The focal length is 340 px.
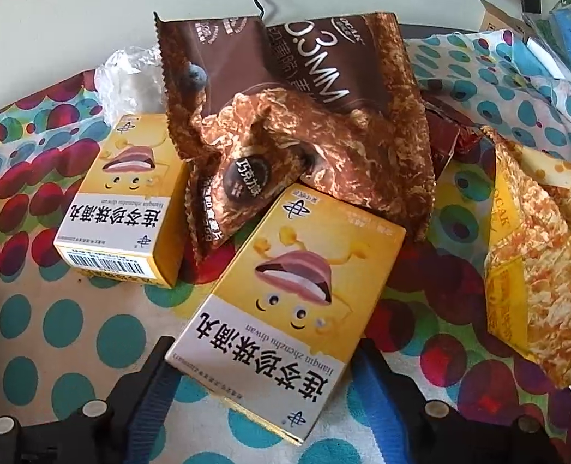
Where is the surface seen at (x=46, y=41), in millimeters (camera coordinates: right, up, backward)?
(-198, 167, -195)

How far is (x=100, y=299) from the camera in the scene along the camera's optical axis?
0.133 meters

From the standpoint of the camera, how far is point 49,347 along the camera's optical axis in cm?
11.9

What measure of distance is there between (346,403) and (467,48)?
1.108 ft

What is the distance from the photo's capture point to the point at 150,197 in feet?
0.417

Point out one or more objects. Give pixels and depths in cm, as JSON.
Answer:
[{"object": "yellow box", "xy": [277, 312], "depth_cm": 10.2}]

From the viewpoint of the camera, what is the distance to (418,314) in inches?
5.18

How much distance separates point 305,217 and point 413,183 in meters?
0.054

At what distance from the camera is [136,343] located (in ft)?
0.406

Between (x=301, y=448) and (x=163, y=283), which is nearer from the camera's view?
(x=301, y=448)

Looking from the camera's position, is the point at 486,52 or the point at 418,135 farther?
the point at 486,52

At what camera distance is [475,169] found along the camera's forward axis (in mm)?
177

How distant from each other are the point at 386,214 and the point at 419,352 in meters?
0.058

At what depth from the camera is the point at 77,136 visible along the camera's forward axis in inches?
7.55

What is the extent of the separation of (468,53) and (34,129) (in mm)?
391

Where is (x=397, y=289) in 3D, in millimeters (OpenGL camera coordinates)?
(49, -24, -138)

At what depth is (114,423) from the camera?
62mm
